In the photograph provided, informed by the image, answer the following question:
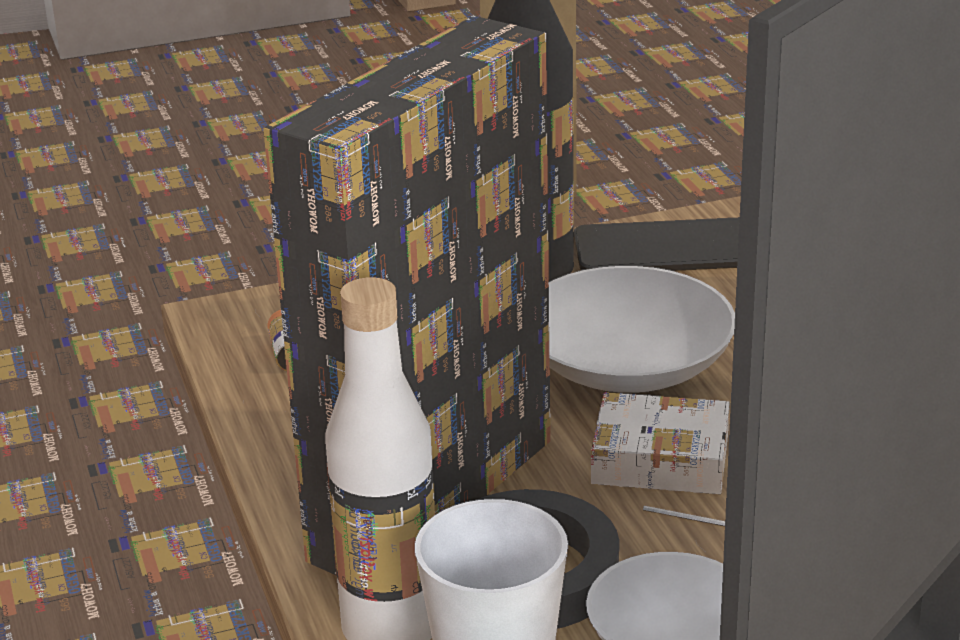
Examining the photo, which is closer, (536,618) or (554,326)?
(536,618)

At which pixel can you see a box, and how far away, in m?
[434, 226], 1.090 m

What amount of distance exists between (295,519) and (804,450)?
51.5 centimetres

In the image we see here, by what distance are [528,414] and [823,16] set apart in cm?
61.0

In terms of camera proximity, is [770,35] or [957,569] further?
[957,569]

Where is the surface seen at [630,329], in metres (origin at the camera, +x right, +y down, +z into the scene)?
(0.114, 0.007, 1.405)

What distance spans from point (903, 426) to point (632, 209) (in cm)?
218.9

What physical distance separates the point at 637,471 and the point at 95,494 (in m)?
1.316

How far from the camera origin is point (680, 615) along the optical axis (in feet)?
3.657

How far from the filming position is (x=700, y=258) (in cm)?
148.9

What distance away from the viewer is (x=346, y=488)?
1.044m

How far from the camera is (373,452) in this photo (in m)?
1.027

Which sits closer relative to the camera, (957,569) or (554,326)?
(957,569)

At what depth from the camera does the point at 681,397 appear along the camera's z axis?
1.329 meters

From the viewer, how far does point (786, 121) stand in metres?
0.672

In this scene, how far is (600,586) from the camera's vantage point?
3.629 ft

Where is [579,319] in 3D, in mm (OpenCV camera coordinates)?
(75, 0, 1405)

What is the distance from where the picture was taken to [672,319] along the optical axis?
1.401 metres
